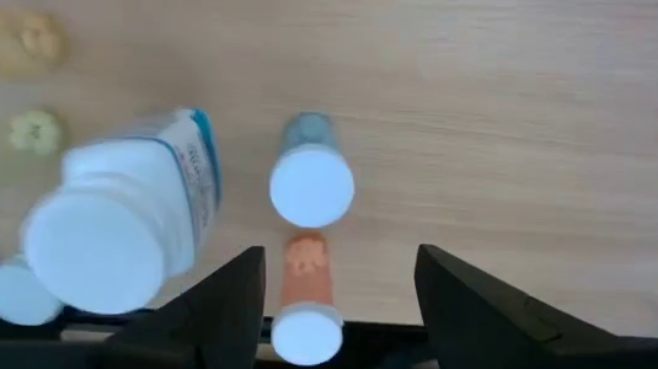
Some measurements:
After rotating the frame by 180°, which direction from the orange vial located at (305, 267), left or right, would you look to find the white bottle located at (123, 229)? right
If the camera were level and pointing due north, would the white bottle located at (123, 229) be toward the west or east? west
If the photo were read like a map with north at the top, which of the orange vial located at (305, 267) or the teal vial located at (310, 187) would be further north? the teal vial
